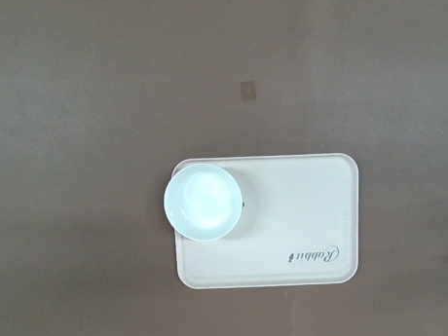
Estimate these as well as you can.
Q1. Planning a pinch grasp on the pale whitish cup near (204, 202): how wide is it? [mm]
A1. About 119 mm, judging by the image.

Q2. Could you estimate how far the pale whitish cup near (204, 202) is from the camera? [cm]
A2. Approximately 61.2 cm.

